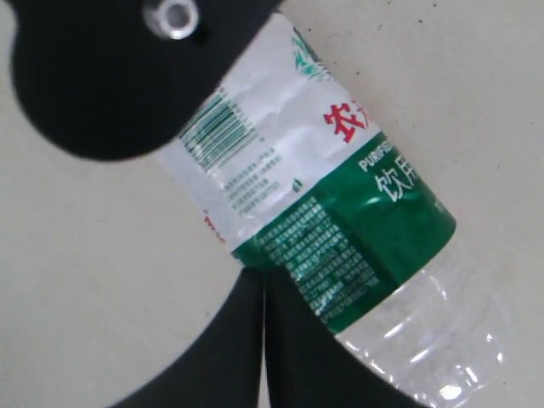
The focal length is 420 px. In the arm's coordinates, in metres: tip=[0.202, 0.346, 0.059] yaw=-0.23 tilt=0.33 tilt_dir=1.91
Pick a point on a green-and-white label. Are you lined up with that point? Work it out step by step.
Green-and-white label: at (314, 195)
Going straight down, the gripper lands at: (294, 248)
Offset right in the image: about 0.013 m
Offset up in the image: about 0.030 m
Image right, in the arm's axes = (cos(yaw), sin(yaw)) = (cos(-0.23), sin(-0.23)) = (0.974, -0.228)
Image up, in the arm's axes = (-sin(yaw), cos(yaw)) = (0.228, 0.974)
Move = offset right * image right + offset up * image up = 0.013 * (0.974, -0.228) + 0.030 * (0.228, 0.974) = (0.020, 0.026) m
Goal = tip + move = (0.202, 0.346) + (0.020, 0.026) = (0.222, 0.372) m
Distance to move = sqrt(0.020^2 + 0.026^2) = 0.033 m
Lined up (within 0.02 m)? 0.033 >= 0.02, so no
